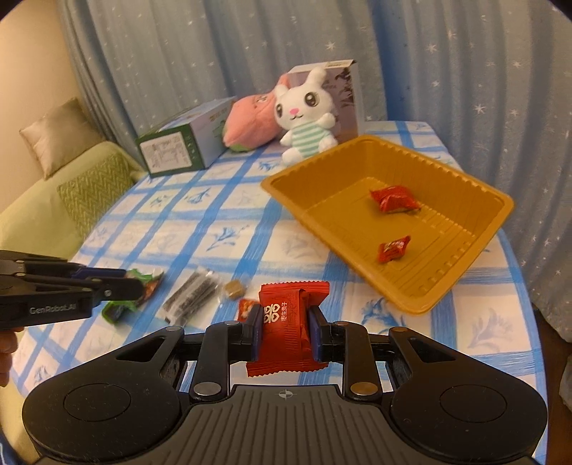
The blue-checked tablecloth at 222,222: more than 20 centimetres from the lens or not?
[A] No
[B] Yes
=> [B] Yes
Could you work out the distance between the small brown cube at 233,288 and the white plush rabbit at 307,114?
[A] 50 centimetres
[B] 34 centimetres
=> [B] 34 centimetres
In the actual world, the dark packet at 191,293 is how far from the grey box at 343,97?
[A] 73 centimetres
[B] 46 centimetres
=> [B] 46 centimetres
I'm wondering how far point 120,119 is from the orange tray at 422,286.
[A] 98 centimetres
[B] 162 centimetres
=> [B] 162 centimetres
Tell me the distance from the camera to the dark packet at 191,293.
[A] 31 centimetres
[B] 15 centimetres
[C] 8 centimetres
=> [A] 31 centimetres
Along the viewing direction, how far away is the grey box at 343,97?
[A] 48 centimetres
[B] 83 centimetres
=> [A] 48 centimetres
